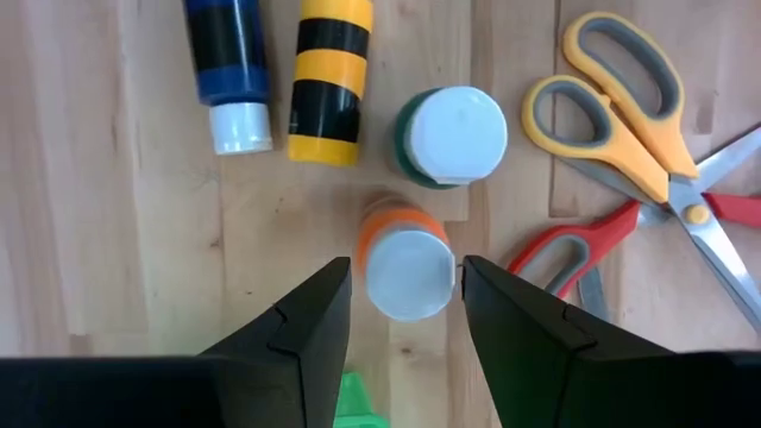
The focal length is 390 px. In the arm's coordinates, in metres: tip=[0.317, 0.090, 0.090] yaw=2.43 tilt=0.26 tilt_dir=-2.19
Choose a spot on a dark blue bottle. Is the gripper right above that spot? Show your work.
Dark blue bottle: at (230, 65)
Where the gripper would land: (413, 277)
Error right in the picture: about -0.077 m
Error up in the picture: about 0.075 m
Picture right, in the arm's axes = (cos(yaw), sin(yaw)) = (cos(2.43), sin(2.43)) = (-0.757, 0.653)
Picture up, in the arm's axes = (-sin(yaw), cos(yaw)) = (-0.653, -0.757)
Move = error right * picture right + error up * picture up = -0.077 * (-0.757, 0.653) + 0.075 * (-0.653, -0.757) = (0.009, -0.107) m
Target = tip + move = (0.317, 0.090) + (0.009, -0.107) = (0.326, -0.017) m
Length of the move = sqrt(0.009^2 + (-0.107)^2) = 0.107 m
Lined up (within 0.02 m)? 0.107 >= 0.02, so no
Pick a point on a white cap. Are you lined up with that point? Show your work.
White cap: at (452, 134)
Where the gripper would land: (413, 277)
Error right in the picture: about 0.010 m
Error up in the picture: about 0.039 m
Picture right, in the arm's axes = (cos(yaw), sin(yaw)) = (cos(2.43), sin(2.43)) = (-0.757, 0.653)
Picture up, in the arm's axes = (-sin(yaw), cos(yaw)) = (-0.653, -0.757)
Move = error right * picture right + error up * picture up = 0.010 * (-0.757, 0.653) + 0.039 * (-0.653, -0.757) = (-0.033, -0.023) m
Target = tip + move = (0.317, 0.090) + (-0.033, -0.023) = (0.284, 0.067) m
Length of the move = sqrt((-0.033)^2 + (-0.023)^2) = 0.040 m
Lined up (within 0.02 m)? 0.040 >= 0.02, so no
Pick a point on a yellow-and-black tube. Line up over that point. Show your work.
Yellow-and-black tube: at (331, 77)
Where the gripper would land: (413, 277)
Error right in the picture: about -0.032 m
Error up in the picture: about 0.070 m
Picture right, in the arm's axes = (cos(yaw), sin(yaw)) = (cos(2.43), sin(2.43)) = (-0.757, 0.653)
Picture up, in the arm's axes = (-sin(yaw), cos(yaw)) = (-0.653, -0.757)
Move = error right * picture right + error up * picture up = -0.032 * (-0.757, 0.653) + 0.070 * (-0.653, -0.757) = (-0.021, -0.074) m
Target = tip + move = (0.317, 0.090) + (-0.021, -0.074) = (0.296, 0.016) m
Length of the move = sqrt((-0.021)^2 + (-0.074)^2) = 0.077 m
Lined up already (within 0.02 m)? 0.077 >= 0.02, so no
